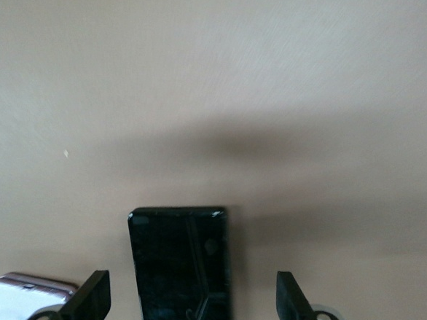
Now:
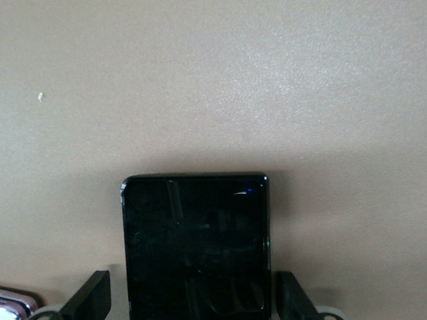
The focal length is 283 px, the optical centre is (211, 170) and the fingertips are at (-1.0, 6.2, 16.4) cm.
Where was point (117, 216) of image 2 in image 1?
[127, 235]
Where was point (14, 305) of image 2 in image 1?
[62, 292]
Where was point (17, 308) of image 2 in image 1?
[65, 294]
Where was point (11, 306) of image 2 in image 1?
[60, 293]
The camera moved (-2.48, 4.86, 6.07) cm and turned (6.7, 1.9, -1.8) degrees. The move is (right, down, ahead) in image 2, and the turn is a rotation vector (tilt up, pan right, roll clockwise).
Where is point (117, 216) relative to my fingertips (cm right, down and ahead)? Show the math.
Same point in image 1: (127, 235)
Lens distortion: small
Without the rotation = (127, 235) rotated by (-6.7, -1.9, 1.8) degrees = (111, 269)
Disparity in y = 269 − 216 = 53 px
Pixels from centre = 269 − 170 = 99 px
Depth = (focal length × move down − pixels from centre × move ahead) ÷ disparity = (283 × 4.86 − 99 × 6.07) ÷ 53 = (1375.38 − 600.93) ÷ 53 = 774.45 ÷ 53 = 14.6 cm
Right of the camera = (x − centre x) × depth ÷ focal length = (117 − 211) × 14.6 ÷ 283 = -4.8 cm
Down from the camera = (y − centre y) × depth ÷ focal length = (216 − 170) × 14.6 ÷ 283 = 2.4 cm
From the fingertips = (right, down, depth) − fingertips = (-4.8, 2.4, 14.6) − (-1.0, 6.2, 16.4) = (-3.8, -3.8, -1.8) cm
Would the fingertips close on that exact spot? no
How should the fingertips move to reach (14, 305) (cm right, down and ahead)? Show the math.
Same point in image 1: (62, 292)
Lens distortion: small
Without the rotation = (62, 292) rotated by (-6.7, -1.9, 1.8) degrees = (36, 331)
Disparity in y = 331 − 305 = 26 px
Pixels from centre = 331 − 170 = 161 px
Depth = (focal length × move down − pixels from centre × move ahead) ÷ disparity = (283 × 4.86 − 161 × 6.07) ÷ 26 = (1375.38 − 977.27) ÷ 26 = 398.11 ÷ 26 = 15.3 cm
Right of the camera ≈ -10.8 cm
Down from the camera ≈ 7.4 cm
From the fingertips = (right, down, depth) − fingertips = (-10.8, 7.4, 15.3) − (-1.0, 6.2, 16.4) = (-9.8, 1.2, -1.1) cm
Would the fingertips close on that exact spot? no
